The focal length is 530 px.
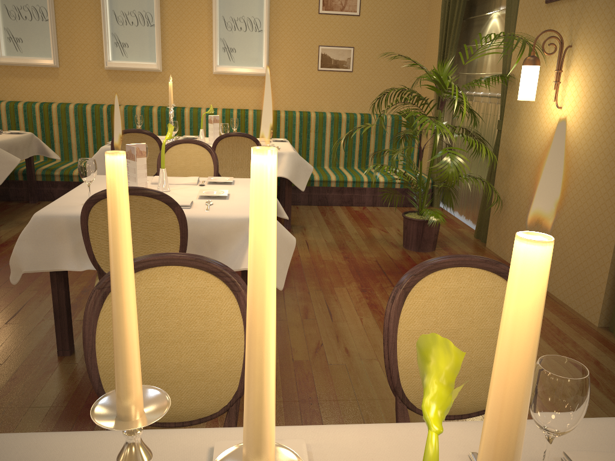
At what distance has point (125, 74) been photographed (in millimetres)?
6360

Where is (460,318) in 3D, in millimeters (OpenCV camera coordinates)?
(412, 236, 1430)

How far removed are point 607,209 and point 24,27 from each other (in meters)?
6.29

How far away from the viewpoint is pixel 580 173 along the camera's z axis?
349 cm

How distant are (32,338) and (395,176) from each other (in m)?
4.42

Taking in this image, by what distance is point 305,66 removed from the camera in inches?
257

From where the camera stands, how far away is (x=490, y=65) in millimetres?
5347

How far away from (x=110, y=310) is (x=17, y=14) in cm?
619

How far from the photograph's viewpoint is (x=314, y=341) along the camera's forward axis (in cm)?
296

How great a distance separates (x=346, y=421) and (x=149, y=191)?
1.27 meters

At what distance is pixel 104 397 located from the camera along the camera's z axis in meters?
0.50

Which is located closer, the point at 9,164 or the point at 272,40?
the point at 9,164

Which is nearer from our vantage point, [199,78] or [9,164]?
[9,164]

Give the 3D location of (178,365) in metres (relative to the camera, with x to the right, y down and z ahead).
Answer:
(-0.33, 0.34, 1.36)

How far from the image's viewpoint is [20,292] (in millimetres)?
3447

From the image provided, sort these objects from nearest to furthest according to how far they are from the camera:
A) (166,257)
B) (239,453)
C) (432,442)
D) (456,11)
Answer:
(239,453)
(432,442)
(166,257)
(456,11)

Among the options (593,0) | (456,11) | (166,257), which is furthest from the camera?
(456,11)

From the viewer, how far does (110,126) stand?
633cm

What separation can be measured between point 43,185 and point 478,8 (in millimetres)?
5054

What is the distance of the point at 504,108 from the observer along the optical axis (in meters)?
4.59

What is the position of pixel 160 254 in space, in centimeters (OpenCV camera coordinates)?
(-38, 6, 137)

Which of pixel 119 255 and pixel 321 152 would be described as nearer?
pixel 119 255

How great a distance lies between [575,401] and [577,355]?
2436 millimetres
